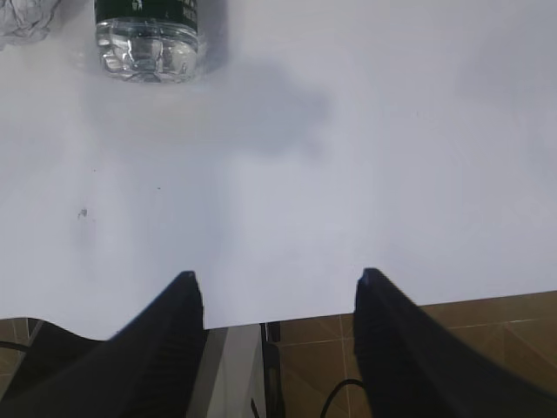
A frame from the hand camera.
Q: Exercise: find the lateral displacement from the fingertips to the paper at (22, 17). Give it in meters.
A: left: 0.152 m
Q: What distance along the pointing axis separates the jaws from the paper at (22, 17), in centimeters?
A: 18.9 cm
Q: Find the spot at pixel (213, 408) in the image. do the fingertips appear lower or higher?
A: higher
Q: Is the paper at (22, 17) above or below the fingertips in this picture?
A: above
